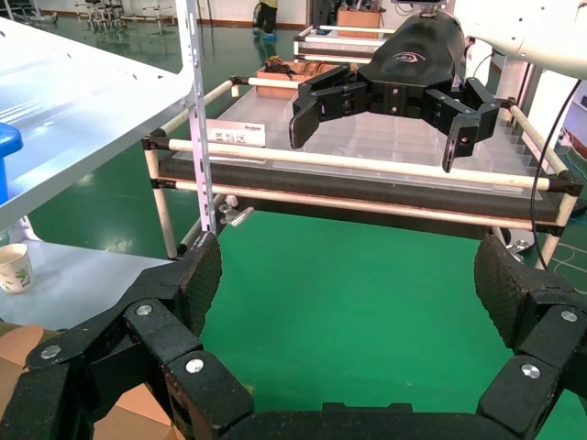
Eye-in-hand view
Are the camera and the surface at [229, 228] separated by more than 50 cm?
Yep

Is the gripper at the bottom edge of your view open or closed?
The gripper is open, with its two fingers spread wide apart.

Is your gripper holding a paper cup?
No, it's holding nothing.

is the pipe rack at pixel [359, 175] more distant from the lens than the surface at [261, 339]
Yep

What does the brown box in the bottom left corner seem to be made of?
It seems to be made of cardboard.

